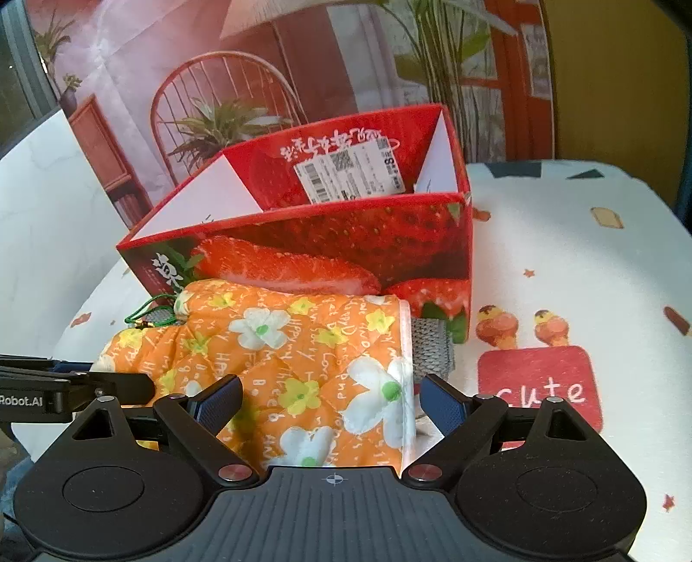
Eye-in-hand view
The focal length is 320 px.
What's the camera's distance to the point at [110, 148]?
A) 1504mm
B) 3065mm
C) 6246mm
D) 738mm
D)

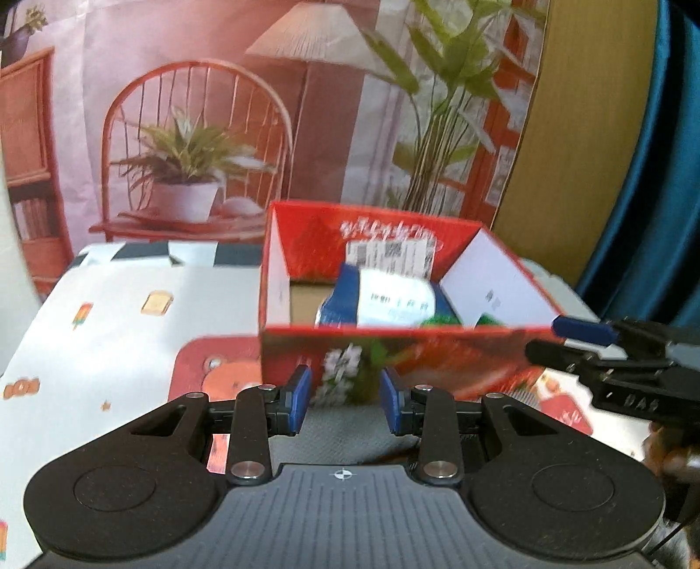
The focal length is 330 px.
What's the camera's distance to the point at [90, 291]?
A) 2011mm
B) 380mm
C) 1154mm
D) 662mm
B)

